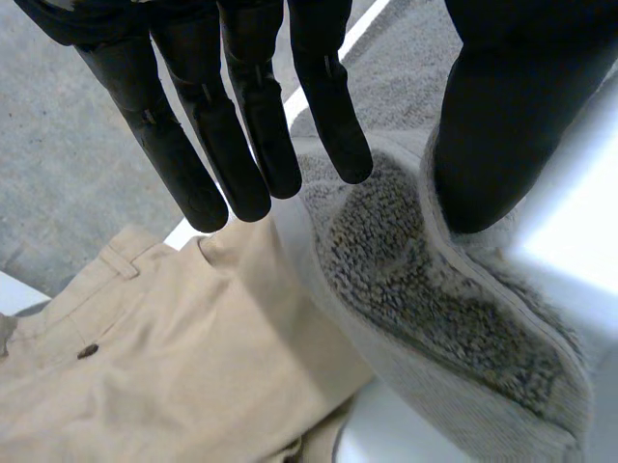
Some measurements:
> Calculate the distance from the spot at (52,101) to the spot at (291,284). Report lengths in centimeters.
approx. 47.5cm
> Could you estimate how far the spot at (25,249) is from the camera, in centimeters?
approx. 50.4cm
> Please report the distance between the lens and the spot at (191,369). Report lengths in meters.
approx. 0.191m
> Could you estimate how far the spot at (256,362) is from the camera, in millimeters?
approx. 170mm
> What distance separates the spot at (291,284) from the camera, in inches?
approx. 7.0in
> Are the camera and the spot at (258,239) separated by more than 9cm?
yes
